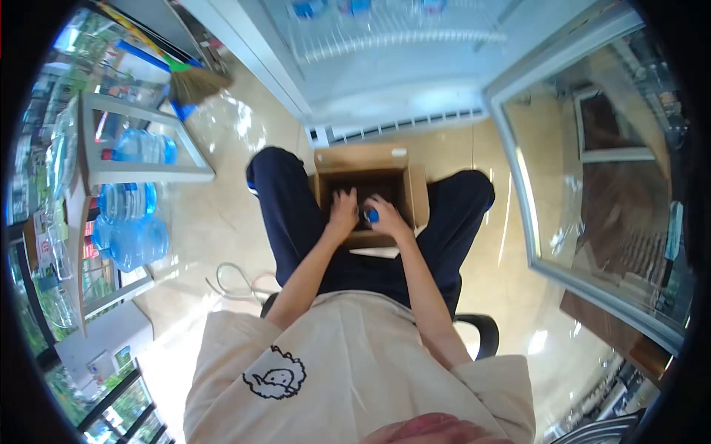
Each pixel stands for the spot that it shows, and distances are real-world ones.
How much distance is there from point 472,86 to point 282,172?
636 millimetres

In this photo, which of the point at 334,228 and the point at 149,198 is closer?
the point at 334,228

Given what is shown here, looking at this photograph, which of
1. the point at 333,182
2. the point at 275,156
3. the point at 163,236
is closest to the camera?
the point at 275,156

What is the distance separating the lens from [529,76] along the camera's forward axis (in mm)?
342

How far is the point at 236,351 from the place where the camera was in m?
0.228

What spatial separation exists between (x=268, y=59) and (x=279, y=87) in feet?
0.321

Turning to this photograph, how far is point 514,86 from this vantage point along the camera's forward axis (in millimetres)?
414

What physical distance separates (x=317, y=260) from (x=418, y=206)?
28.3cm

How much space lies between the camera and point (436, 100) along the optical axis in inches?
22.59

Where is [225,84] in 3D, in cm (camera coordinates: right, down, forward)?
(-64.4, -69.1, 85.1)

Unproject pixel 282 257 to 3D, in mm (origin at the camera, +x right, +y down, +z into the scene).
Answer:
(-162, 81, 493)

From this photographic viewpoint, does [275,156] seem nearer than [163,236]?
Yes

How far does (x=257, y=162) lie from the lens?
478mm

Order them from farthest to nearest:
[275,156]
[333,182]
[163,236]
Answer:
[163,236] → [333,182] → [275,156]

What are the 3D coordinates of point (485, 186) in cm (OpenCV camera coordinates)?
(31.5, -8.4, 47.4)

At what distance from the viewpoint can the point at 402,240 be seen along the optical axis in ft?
1.700

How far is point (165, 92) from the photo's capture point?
0.800 m

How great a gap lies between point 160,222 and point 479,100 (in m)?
1.577

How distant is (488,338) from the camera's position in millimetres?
456

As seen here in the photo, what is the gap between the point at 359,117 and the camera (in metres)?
0.593

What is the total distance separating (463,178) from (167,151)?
130.2 centimetres

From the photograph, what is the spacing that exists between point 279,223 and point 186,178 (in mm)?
898
